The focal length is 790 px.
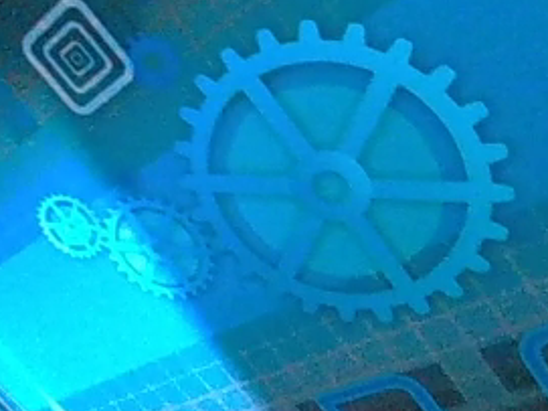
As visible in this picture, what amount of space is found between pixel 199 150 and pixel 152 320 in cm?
23.2

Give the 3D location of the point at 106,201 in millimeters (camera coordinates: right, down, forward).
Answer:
(-169, -4, 782)

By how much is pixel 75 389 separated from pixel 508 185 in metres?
0.596

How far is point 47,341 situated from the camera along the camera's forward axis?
36.75 inches

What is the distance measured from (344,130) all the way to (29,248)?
1.310 ft

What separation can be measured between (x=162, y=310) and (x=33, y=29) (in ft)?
1.049

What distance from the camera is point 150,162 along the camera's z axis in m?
0.736

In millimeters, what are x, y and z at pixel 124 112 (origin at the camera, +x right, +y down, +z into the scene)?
(-138, -85, 716)

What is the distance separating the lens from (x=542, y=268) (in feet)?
2.156

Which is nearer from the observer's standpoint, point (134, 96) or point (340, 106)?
point (340, 106)

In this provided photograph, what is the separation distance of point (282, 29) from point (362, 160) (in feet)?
0.411

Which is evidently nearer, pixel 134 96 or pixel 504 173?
pixel 504 173

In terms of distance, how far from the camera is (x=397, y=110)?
0.627 m

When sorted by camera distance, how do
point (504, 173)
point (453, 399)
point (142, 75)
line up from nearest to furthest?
point (504, 173) < point (142, 75) < point (453, 399)

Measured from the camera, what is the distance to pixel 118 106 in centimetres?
71.3

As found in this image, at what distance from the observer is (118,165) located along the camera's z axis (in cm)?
75.0

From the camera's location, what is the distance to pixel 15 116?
760 mm

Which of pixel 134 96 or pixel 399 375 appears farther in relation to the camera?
pixel 399 375

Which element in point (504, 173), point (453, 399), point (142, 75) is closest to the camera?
point (504, 173)

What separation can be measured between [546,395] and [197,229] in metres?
0.347

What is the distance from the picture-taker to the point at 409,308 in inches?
28.49

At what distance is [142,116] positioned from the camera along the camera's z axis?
2.329 ft

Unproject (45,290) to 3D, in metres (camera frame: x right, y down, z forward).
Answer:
(-0.263, 0.097, 0.883)
